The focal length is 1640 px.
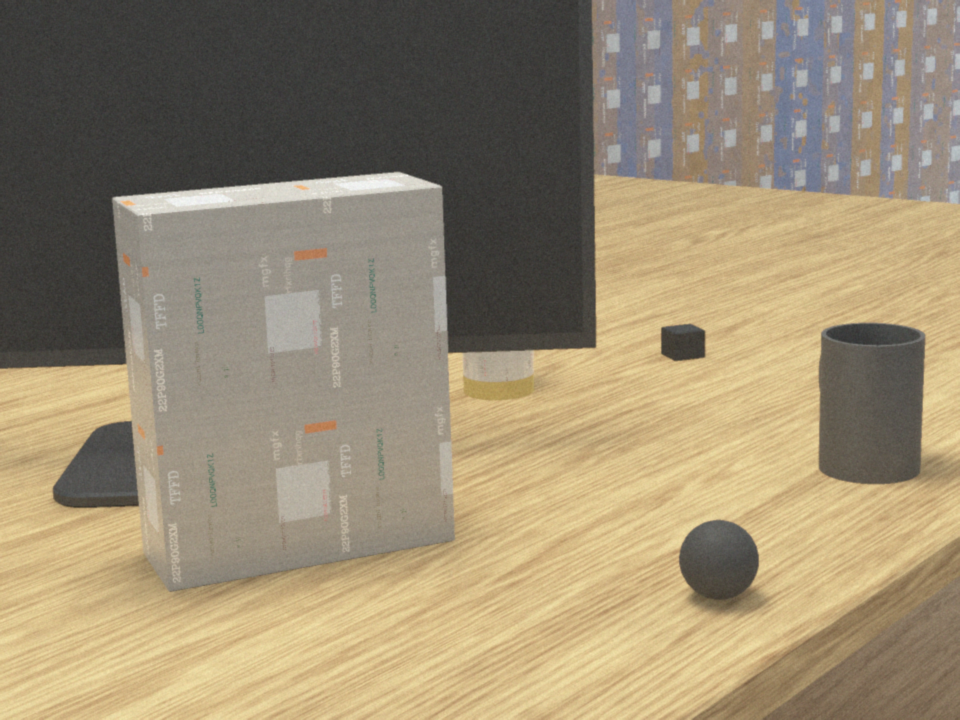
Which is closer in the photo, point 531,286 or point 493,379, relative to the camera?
point 531,286

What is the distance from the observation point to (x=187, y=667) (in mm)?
824

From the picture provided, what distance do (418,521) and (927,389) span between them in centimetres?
49.3

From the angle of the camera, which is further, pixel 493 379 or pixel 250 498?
pixel 493 379

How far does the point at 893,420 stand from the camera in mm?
1051

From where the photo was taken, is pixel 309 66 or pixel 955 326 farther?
pixel 955 326

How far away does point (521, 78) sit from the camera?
1079 millimetres

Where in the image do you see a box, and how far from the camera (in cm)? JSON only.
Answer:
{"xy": [286, 373], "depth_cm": 91.9}

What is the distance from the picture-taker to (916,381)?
3.457ft

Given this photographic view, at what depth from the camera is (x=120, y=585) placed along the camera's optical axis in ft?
3.06

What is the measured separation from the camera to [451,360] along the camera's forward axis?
1.41m

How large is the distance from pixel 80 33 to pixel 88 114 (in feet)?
0.17

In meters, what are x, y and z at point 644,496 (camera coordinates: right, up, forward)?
(0.105, -0.087, 1.053)

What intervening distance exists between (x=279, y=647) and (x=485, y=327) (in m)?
0.34

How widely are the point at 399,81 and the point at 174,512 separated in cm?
33.6

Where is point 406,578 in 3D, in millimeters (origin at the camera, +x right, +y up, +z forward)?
(-42, -124, 930)

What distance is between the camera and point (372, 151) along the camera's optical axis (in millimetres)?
1089

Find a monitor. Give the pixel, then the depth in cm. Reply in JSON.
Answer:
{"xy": [291, 119], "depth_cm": 108.3}

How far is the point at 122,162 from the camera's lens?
108.8 centimetres
